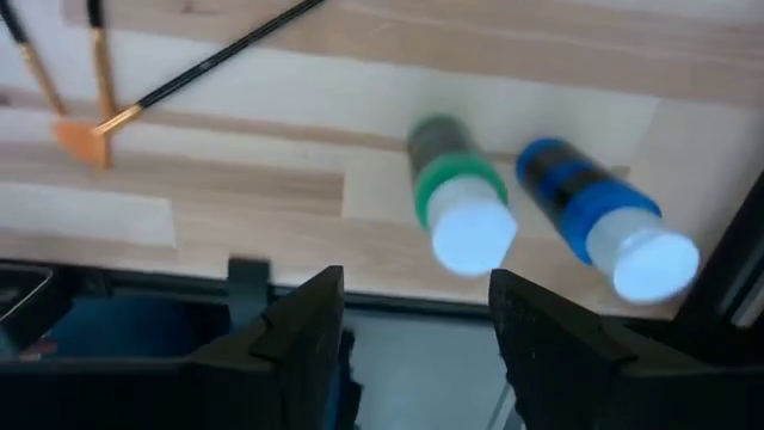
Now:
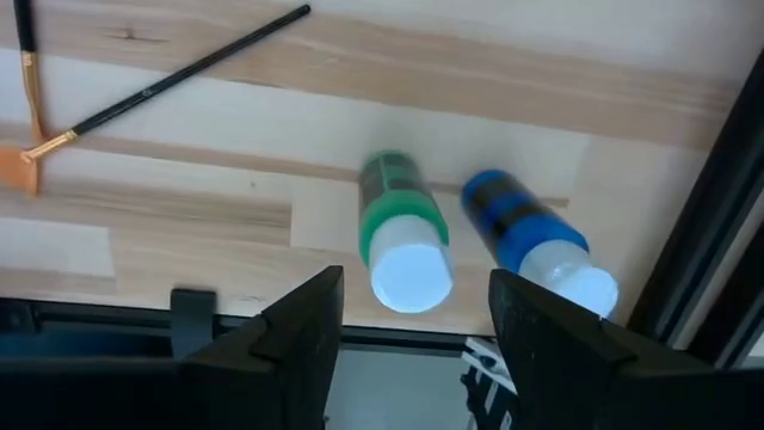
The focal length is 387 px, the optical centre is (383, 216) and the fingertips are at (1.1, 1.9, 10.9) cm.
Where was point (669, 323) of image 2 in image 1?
[736, 297]
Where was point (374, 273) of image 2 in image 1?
[435, 237]
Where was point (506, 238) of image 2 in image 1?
[571, 206]
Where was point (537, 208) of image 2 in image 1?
[602, 175]
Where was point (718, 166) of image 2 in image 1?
out of view
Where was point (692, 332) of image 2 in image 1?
[759, 307]
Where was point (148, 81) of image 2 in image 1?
[207, 53]
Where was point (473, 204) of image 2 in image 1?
[530, 173]
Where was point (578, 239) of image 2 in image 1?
[650, 205]
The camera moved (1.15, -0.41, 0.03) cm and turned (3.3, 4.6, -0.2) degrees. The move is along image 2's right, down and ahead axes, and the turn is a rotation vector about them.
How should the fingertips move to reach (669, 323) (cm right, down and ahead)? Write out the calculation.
Match in image 1: (736, 297)
Lens distortion: small
With the camera's turn undone = (736, 297) rotated by (-3.3, -4.6, 0.2) degrees = (687, 316)
Parallax in x = 687 - 669 = 18 px
Pixels from centre = 687 - 383 = 304 px
Depth = (focal length * move right - pixels from centre * move ahead) / parallax = (387 * 1.15 - 304 * 0.03) / 18 = (445.05 - 9.12) / 18 = 435.93 / 18 = 24.2 cm
Right of the camera: about 18.1 cm
Down from the camera: about 6.7 cm
Offset = (right, down, depth) - fingertips = (18.1, 6.7, 24.2) - (1.1, 1.9, 10.9) = (17.0, 4.8, 13.3) cm
Between the fingers? no
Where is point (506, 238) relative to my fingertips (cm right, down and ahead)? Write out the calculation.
Match in image 1: (571, 206)
Lens distortion: small
With the camera's turn undone = (571, 206) rotated by (-3.3, -4.6, 0.2) degrees = (534, 229)
Parallax in x = 534 - 506 = 28 px
Pixels from centre = 534 - 383 = 151 px
Depth = (focal length * move right - pixels from centre * move ahead) / parallax = (387 * 1.15 - 151 * 0.03) / 28 = (445.05 - 4.53) / 28 = 440.52 / 28 = 15.7 cm
Right of the camera = (x - centre x) * depth / focal length = (506 - 383) * 15.7 / 387 = 5.0 cm
Down from the camera = (y - centre y) * depth / focal length = (238 - 216) * 15.7 / 387 = 0.9 cm
Offset = (right, down, depth) - fingertips = (5.0, 0.9, 15.7) - (1.1, 1.9, 10.9) = (3.9, -1.0, 4.8) cm
Between the fingers? no
